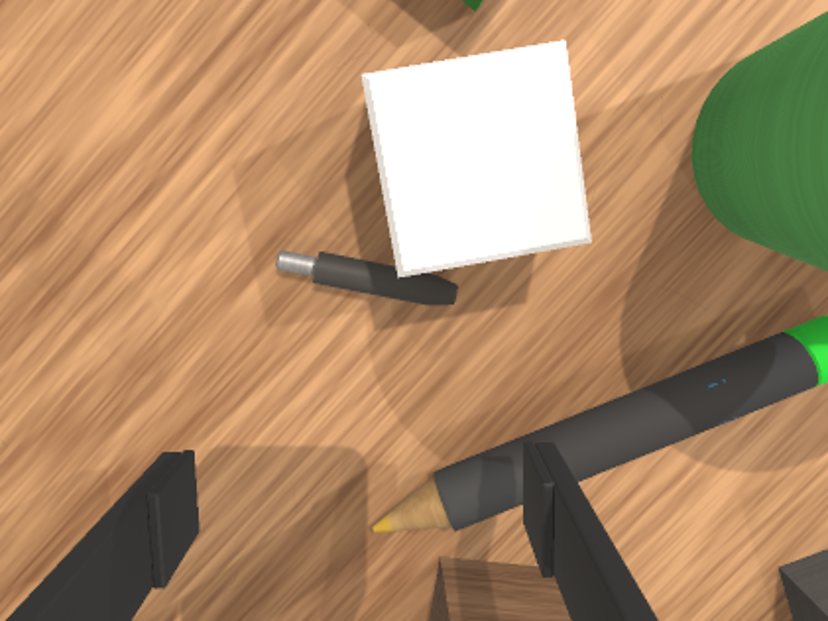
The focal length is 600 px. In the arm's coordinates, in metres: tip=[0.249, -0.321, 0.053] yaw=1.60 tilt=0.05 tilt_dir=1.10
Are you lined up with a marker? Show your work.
Marker: pixel (638, 423)
Going straight down, the gripper lands at: (365, 416)
Offset right in the image ≈ 0.077 m
Offset up in the image ≈ 0.002 m
Image right, in the arm's axes = (cos(yaw), sin(yaw)) = (cos(1.60), sin(1.60)) = (-0.029, 1.000)
Image up, in the arm's axes = (-sin(yaw), cos(yaw)) = (-1.000, -0.029)
Move = offset right × image right + offset up × image up = 0.077 × (-0.029, 1.000) + 0.002 × (-1.000, -0.029) = (-0.004, 0.077) m
Target = tip + move = (0.249, -0.321) + (-0.004, 0.077) = (0.245, -0.244) m
Length of the move = √((-0.004)² + 0.077²) = 0.077 m
Lined up (within 0.02 m)? 0.077 ≥ 0.02, so no
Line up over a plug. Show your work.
Plug: pixel (370, 278)
Going straight down, the gripper lands at: (365, 416)
Offset right in the image ≈ 0.003 m
Offset up in the image ≈ 0.044 m
Image right, in the arm's axes = (cos(yaw), sin(yaw)) = (cos(1.60), sin(1.60)) = (-0.029, 1.000)
Image up, in the arm's axes = (-sin(yaw), cos(yaw)) = (-1.000, -0.029)
Move = offset right × image right + offset up × image up = 0.003 × (-0.029, 1.000) + 0.044 × (-1.000, -0.029) = (-0.044, 0.002) m
Target = tip + move = (0.249, -0.321) + (-0.044, 0.002) = (0.205, -0.319) m
Length of the move = √((-0.044)² + 0.002²) = 0.044 m
Lined up before the move (within 0.02 m)? 0.044 ≥ 0.02, so no
